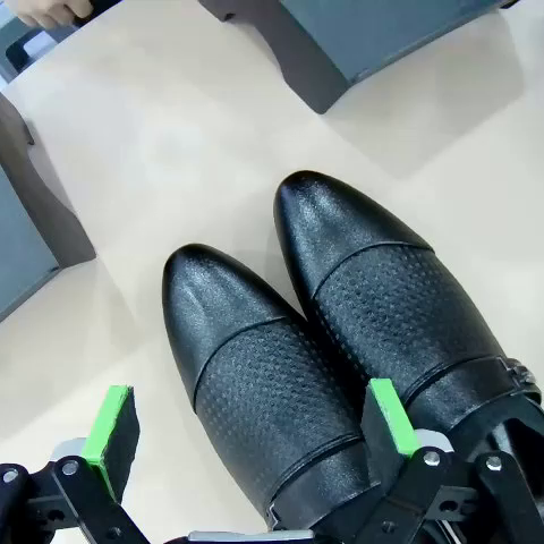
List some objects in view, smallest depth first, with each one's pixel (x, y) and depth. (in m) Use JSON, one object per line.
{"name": "black leather shoe", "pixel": [269, 402], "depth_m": 0.187}
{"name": "dark gray plastic stand", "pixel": [322, 49], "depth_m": 0.203}

